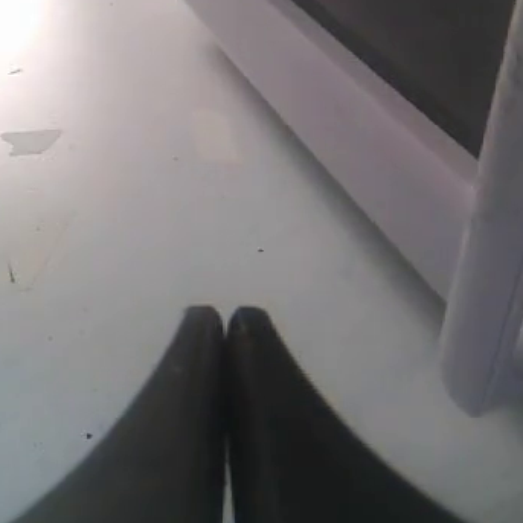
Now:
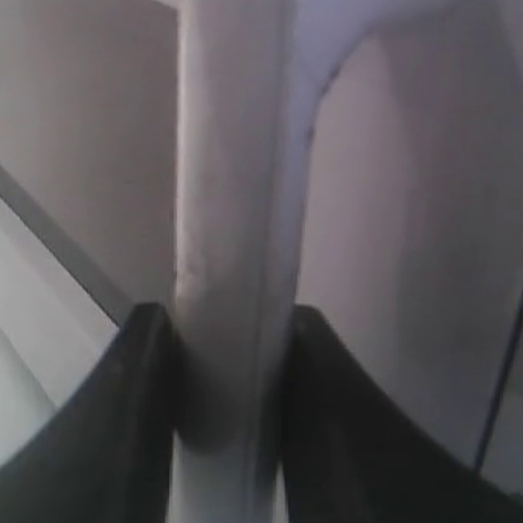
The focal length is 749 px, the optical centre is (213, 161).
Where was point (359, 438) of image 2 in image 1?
on the gripper
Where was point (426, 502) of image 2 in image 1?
on the gripper
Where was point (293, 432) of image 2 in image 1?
on the gripper
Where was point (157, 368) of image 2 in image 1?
on the gripper
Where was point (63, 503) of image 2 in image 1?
on the gripper
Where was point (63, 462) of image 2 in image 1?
on the gripper
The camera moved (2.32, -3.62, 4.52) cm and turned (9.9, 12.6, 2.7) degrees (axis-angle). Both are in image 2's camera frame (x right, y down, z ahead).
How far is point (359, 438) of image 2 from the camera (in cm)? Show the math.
In image 1: it moves with the camera, so can't triangulate
Estimated depth ≈ 7.9 cm
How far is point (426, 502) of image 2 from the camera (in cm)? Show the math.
In image 1: it moves with the camera, so can't triangulate
Estimated depth ≈ 6.8 cm
